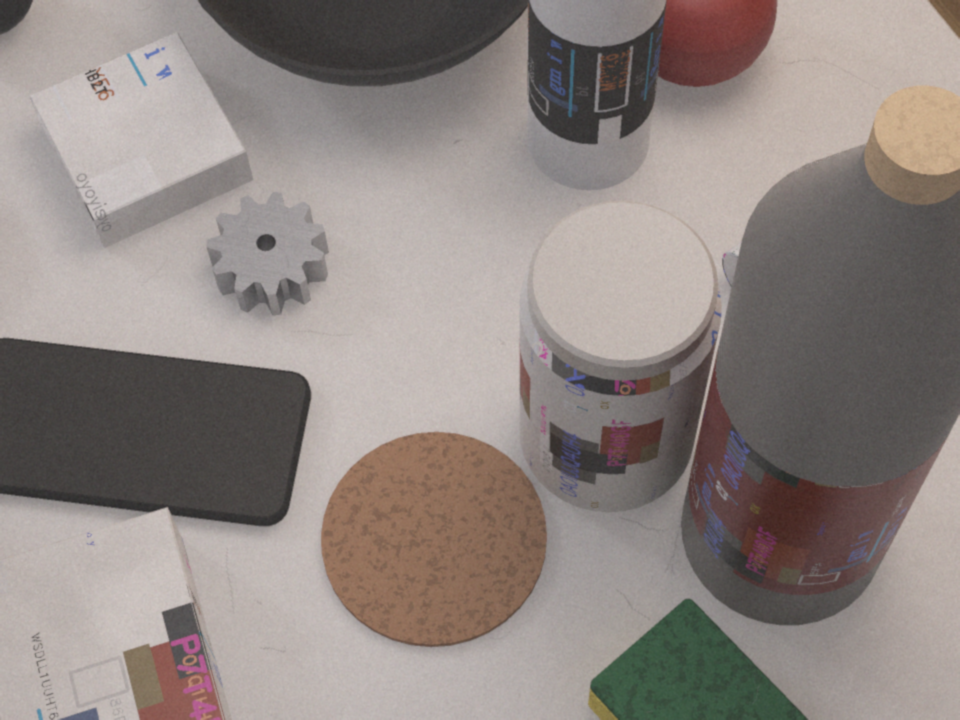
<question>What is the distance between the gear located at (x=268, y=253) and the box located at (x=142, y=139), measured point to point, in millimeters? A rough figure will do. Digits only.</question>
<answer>86</answer>
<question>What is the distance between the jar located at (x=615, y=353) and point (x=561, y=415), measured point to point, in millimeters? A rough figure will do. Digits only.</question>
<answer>56</answer>
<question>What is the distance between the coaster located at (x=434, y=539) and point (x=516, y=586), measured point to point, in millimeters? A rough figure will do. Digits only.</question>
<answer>42</answer>
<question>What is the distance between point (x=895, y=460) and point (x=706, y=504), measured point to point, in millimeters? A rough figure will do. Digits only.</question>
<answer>118</answer>
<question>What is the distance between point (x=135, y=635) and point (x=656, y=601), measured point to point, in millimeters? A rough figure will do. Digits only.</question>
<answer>220</answer>
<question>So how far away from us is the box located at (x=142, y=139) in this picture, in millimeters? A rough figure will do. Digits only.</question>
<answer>842</answer>
